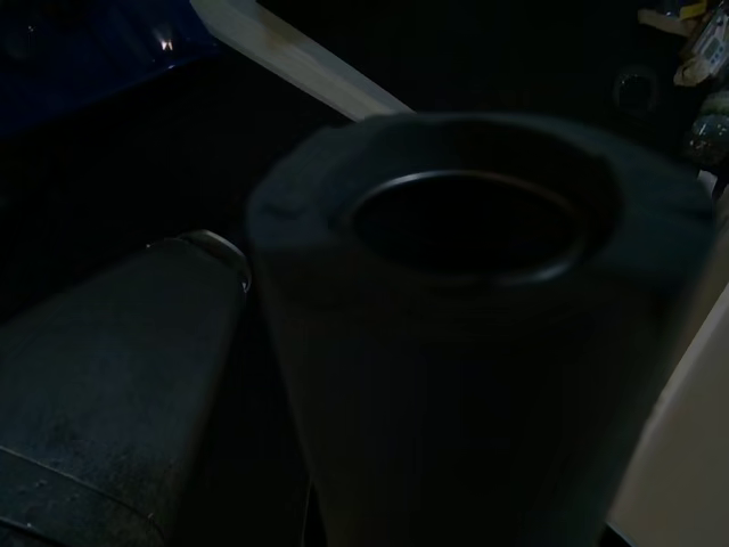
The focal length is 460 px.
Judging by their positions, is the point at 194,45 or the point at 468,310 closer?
the point at 468,310

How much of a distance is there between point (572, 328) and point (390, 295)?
0.089 ft

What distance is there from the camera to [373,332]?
0.07 meters

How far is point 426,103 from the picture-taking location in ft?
1.58

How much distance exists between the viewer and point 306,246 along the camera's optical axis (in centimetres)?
7.8

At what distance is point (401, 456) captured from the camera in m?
0.07

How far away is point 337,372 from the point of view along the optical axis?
0.239ft

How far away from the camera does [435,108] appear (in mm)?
484

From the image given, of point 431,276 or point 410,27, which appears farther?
point 410,27

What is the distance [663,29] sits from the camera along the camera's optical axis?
0.52m

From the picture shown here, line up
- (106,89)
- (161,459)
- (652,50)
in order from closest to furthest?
(161,459) → (106,89) → (652,50)

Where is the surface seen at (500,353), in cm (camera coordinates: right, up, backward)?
(1.8, -1.2, -6.5)

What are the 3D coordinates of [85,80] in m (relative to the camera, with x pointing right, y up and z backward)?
(-0.270, 0.178, -0.417)

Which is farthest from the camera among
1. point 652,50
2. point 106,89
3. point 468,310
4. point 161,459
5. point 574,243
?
point 652,50

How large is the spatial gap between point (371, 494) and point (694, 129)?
0.64 m

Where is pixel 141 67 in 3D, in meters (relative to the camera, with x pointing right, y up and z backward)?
(-0.221, 0.193, -0.425)

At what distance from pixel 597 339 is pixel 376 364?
34 mm

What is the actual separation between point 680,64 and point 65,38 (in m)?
0.65

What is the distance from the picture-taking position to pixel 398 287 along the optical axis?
2.74 inches

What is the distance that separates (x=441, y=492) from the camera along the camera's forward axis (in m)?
0.07

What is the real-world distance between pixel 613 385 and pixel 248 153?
440 mm

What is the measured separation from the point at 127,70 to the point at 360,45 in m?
0.23
